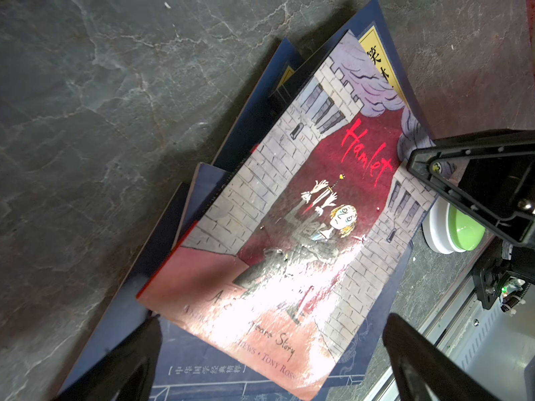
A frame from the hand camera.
### whats closer to the camera the yellow label near x=370, y=40 or the cover near x=274, y=277
Answer in a sentence.
Between the yellow label near x=370, y=40 and the cover near x=274, y=277, the one more in the foreground is the cover.

### How long is the cover near x=274, y=277 at its longest point? Answer in a sentence.
The longest side of the cover near x=274, y=277 is approximately 7.9 inches.

